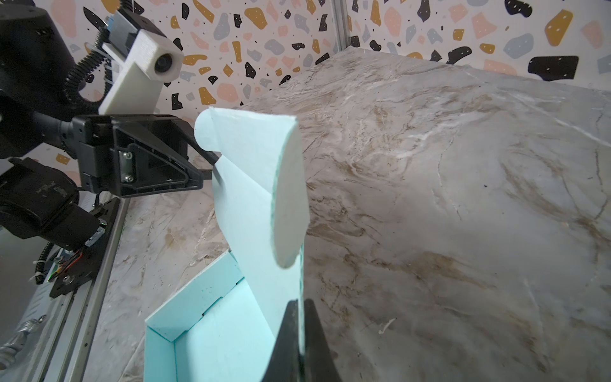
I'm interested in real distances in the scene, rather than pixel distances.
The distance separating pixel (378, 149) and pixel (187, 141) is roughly 261 millimeters.
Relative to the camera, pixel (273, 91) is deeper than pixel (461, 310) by 454 millimeters.
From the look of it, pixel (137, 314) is 268 millimeters from the camera.
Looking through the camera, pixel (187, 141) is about 235 millimeters away.
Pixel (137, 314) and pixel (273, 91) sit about 563 millimeters from each other.
